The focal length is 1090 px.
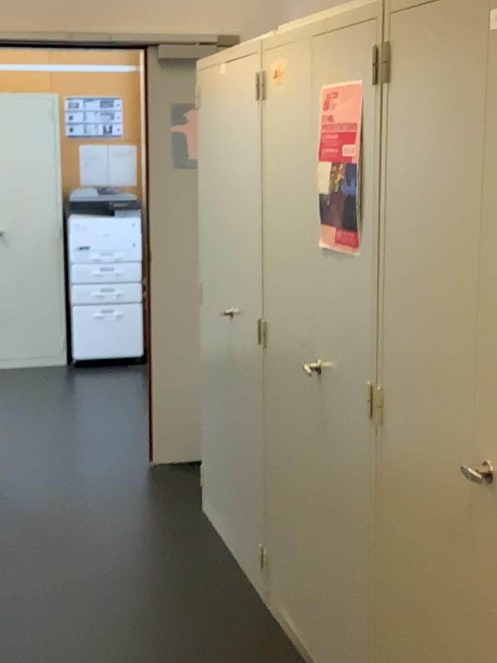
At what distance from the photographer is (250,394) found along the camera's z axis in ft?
13.1

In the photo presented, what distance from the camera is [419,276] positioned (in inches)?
93.8

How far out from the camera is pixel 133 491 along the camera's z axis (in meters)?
4.96

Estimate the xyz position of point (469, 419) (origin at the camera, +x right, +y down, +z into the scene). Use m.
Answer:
(0.44, 0.17, 2.18)

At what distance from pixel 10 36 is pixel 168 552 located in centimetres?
235

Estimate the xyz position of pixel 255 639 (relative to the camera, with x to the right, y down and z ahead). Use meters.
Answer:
(0.02, 0.98, 3.49)

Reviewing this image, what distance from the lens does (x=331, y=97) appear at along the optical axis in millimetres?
2859

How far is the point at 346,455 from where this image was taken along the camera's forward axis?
2908 millimetres

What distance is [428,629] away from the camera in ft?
7.98

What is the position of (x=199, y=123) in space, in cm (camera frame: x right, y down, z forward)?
(-19, -81, 427)

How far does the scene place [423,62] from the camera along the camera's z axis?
7.54ft

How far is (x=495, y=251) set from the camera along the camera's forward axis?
2.05 metres

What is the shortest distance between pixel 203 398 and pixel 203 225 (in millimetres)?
747

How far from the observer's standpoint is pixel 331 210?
115 inches
